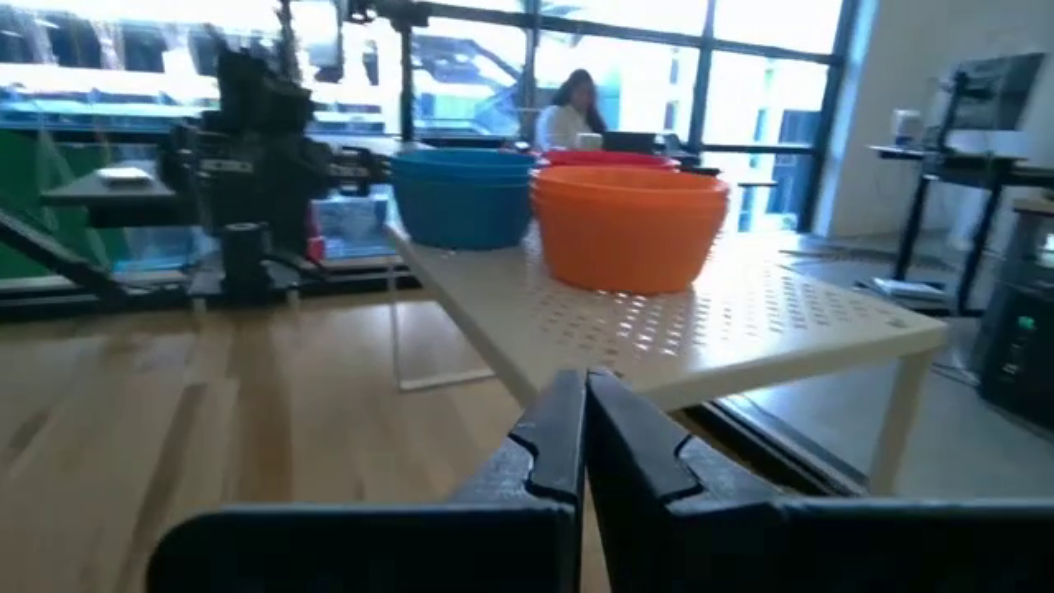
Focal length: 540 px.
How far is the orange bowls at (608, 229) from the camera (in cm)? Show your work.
Physical size ≈ 9.3 cm
Endpoints: (541, 225), (716, 236)
Apparent size = sqrt((716 - 541)^2 + (236 - 225)^2) = 175 px
Depth = focal length * physical size / apparent size = 540 * 9.3 / 175 = 28.7 cm
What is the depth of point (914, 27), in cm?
401.6
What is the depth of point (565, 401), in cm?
8.7
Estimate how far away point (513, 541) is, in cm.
3.4
